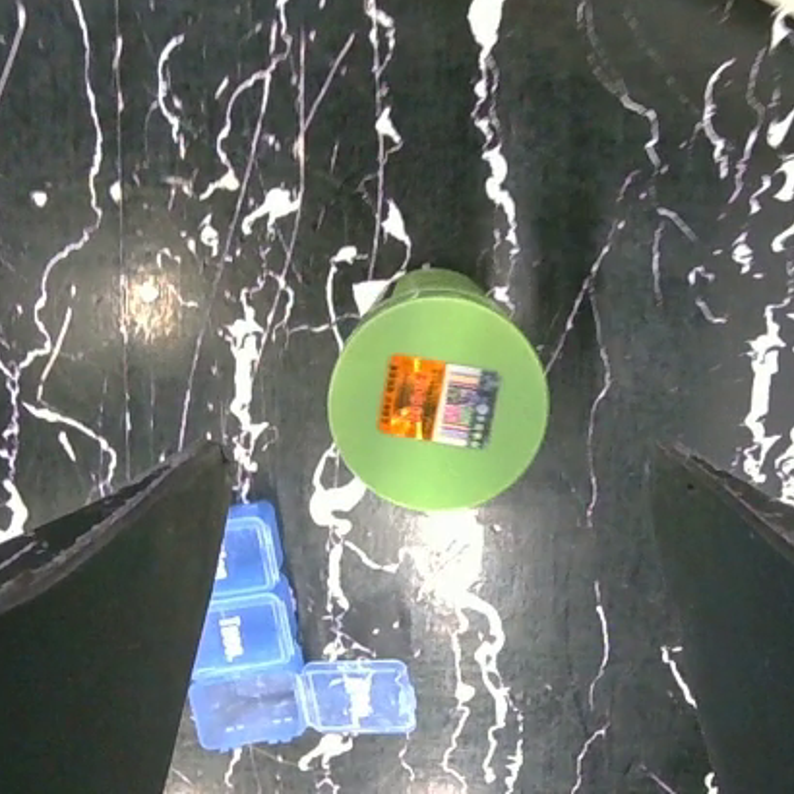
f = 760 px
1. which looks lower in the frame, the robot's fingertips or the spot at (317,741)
the spot at (317,741)
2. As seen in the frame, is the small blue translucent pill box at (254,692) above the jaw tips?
no
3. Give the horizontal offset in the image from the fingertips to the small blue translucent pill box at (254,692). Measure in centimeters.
left: 6.6
